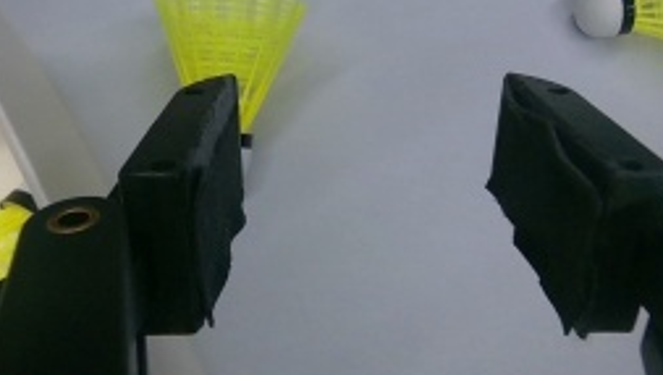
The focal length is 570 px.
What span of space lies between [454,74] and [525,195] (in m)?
0.191

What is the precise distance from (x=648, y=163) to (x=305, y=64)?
0.684 feet

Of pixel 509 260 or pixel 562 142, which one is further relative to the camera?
pixel 509 260

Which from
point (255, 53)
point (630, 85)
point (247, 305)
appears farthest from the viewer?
point (630, 85)

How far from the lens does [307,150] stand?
26.2cm

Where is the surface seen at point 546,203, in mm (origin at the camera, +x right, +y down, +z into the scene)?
(35, 2, 92)

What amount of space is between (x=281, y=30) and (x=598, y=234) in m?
0.173

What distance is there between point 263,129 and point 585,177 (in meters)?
0.193

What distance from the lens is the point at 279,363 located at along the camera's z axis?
0.799 feet

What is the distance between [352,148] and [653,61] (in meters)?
0.171

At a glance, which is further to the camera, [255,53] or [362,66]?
[362,66]

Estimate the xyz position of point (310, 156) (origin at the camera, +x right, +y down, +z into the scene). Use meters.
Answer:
(-0.010, -0.015, 0.262)

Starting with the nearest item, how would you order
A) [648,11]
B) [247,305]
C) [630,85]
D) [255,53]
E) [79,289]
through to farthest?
[79,289] → [255,53] → [247,305] → [648,11] → [630,85]

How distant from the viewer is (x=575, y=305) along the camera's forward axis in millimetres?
86

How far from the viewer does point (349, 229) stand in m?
0.258

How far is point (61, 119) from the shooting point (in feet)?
0.769

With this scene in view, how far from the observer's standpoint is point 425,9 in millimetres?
285

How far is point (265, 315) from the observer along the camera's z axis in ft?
0.807

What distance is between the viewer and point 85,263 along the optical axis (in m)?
0.068

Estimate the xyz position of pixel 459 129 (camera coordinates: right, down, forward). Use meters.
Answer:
(0.062, -0.028, 0.274)

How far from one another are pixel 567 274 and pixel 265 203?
18.0 centimetres

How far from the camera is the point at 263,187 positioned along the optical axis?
0.257 meters

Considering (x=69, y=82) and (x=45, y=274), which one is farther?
(x=69, y=82)
